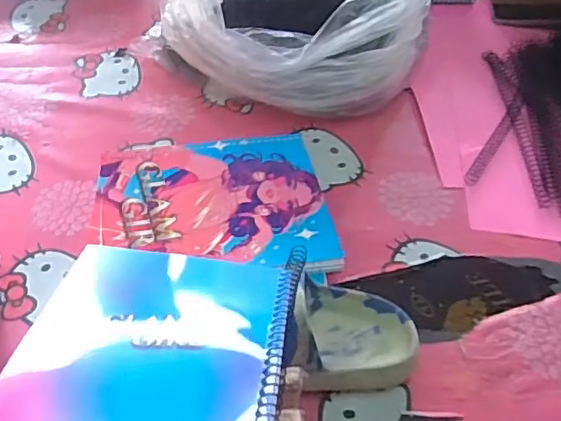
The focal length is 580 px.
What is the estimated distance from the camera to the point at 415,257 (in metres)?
0.523

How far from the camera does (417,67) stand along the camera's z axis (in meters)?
0.667

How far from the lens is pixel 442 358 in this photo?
1.538ft

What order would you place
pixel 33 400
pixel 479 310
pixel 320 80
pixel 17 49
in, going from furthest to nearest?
pixel 17 49 → pixel 320 80 → pixel 479 310 → pixel 33 400

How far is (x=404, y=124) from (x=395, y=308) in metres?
0.225

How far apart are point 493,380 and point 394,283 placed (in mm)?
96

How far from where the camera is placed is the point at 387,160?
1.948ft

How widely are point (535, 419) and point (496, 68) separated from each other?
1.285 ft

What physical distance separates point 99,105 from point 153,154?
106 mm

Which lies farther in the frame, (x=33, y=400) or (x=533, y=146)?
(x=533, y=146)

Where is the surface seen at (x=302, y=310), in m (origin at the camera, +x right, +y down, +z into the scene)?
(0.013, 0.064, 0.407)

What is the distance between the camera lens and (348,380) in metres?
0.420

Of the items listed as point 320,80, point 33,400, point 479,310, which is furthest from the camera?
point 320,80

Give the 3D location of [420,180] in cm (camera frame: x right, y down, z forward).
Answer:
(13.2, -3.3, 57.9)

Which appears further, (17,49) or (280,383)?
(17,49)

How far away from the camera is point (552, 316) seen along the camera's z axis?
1.643 feet

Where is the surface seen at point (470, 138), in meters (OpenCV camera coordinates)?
(0.190, -0.078, 0.609)

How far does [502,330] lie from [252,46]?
0.998 feet

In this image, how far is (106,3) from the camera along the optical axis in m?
0.723

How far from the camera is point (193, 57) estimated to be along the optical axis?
57.5 centimetres

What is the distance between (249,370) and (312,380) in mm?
98

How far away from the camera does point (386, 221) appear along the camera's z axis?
1.779 feet

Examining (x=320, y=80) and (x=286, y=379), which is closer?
(x=286, y=379)
